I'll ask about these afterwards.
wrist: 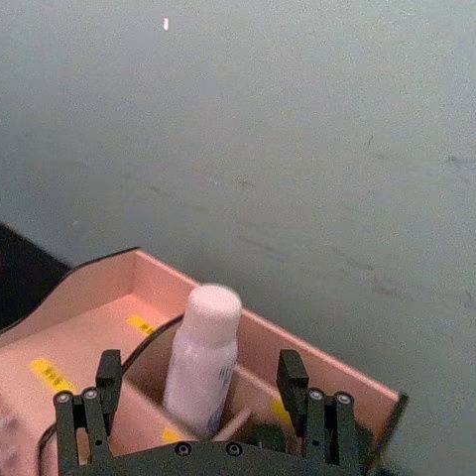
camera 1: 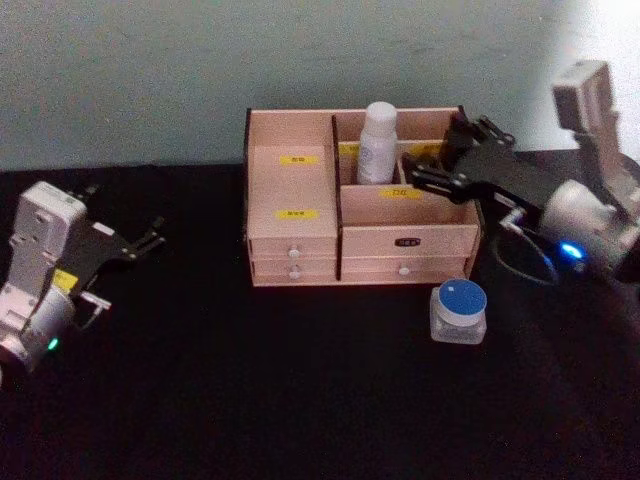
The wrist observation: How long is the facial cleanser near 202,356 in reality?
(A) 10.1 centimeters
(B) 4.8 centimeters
(A)
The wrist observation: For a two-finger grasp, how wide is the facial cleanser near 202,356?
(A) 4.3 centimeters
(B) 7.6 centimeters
(A)
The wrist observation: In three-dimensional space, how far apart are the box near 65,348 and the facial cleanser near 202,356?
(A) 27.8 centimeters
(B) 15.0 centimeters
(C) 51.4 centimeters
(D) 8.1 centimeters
(B)
